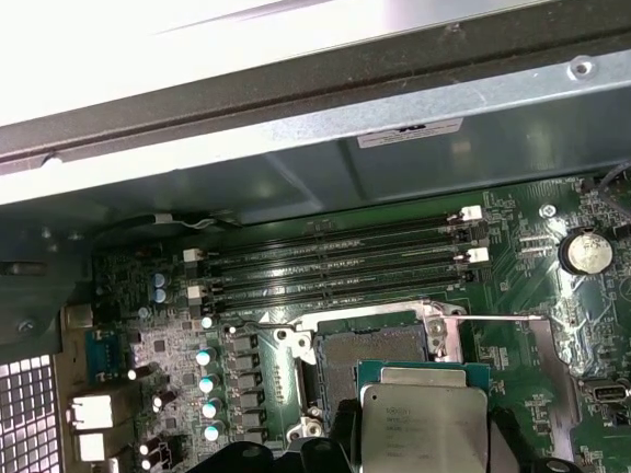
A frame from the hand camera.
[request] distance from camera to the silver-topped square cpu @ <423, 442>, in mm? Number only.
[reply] 143
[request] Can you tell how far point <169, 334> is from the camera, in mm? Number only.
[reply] 248
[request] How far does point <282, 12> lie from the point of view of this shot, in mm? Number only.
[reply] 273
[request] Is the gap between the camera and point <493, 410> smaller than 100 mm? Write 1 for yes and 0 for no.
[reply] 0
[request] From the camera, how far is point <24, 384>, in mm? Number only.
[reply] 202
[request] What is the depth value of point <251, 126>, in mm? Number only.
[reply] 92
